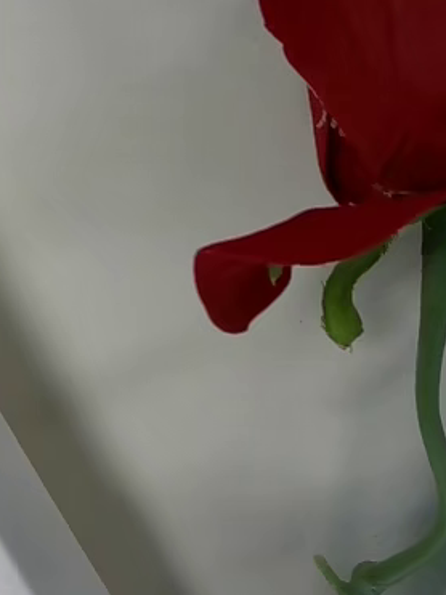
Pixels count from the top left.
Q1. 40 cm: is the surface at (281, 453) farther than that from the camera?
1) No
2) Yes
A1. 1

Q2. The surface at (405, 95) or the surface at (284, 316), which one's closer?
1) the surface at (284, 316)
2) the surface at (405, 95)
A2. 2

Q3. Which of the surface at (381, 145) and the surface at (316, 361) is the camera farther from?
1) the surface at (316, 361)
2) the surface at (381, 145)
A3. 1

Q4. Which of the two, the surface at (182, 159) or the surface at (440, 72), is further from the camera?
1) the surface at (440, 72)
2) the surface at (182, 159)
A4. 2

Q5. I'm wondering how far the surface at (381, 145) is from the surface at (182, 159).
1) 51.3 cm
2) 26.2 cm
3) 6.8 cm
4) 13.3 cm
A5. 3

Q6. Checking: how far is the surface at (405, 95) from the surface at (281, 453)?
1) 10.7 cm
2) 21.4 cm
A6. 1

